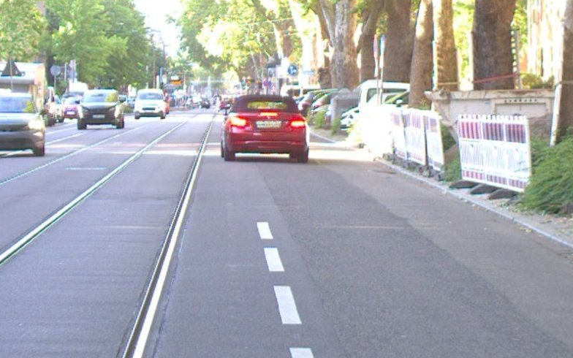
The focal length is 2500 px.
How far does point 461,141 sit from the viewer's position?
42523mm

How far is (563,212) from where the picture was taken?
2972cm

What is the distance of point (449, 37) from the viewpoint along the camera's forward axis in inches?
2926

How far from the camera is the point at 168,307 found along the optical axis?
16894 millimetres

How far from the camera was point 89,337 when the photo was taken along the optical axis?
14.9m

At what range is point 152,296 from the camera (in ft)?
58.4

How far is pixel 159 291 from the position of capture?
18239mm

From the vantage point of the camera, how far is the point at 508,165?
36757mm
